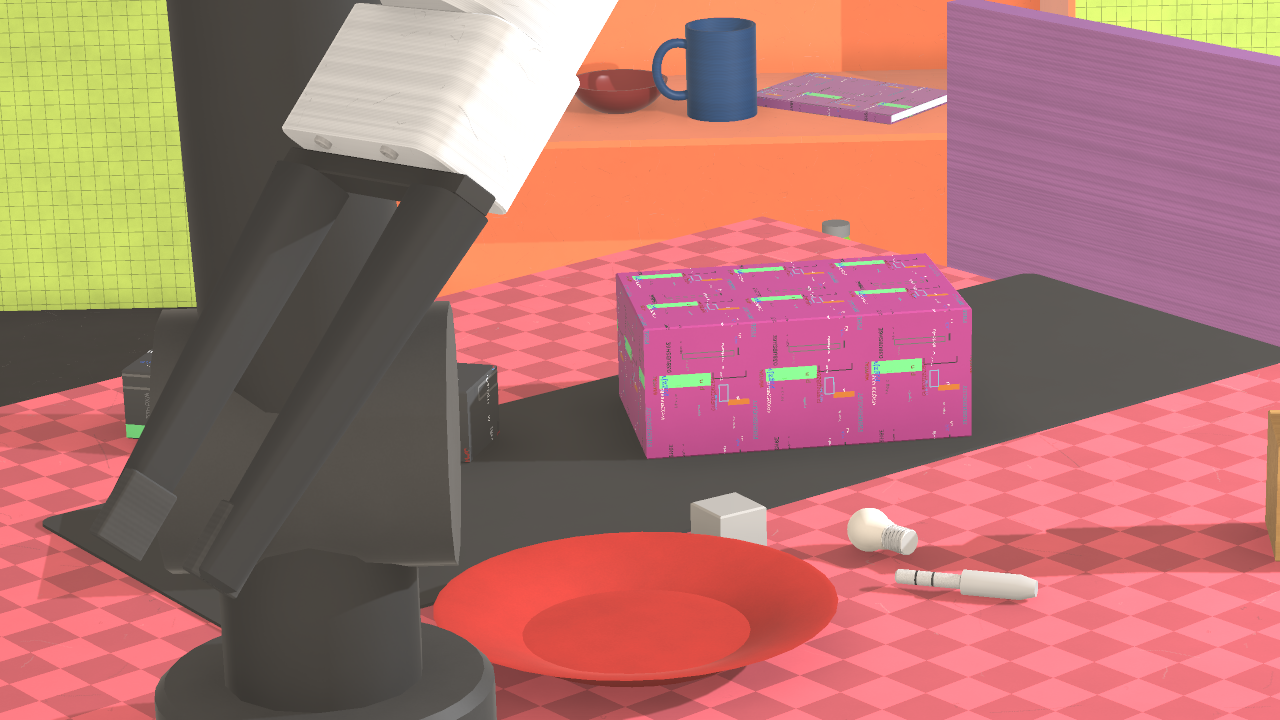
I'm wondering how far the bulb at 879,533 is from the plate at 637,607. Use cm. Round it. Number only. 12
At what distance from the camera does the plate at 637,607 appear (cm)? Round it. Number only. 148
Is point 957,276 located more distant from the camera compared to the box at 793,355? Yep.
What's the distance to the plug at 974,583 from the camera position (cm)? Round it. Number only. 149
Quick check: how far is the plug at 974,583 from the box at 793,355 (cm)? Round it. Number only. 22
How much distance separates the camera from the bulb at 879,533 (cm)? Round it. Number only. 154
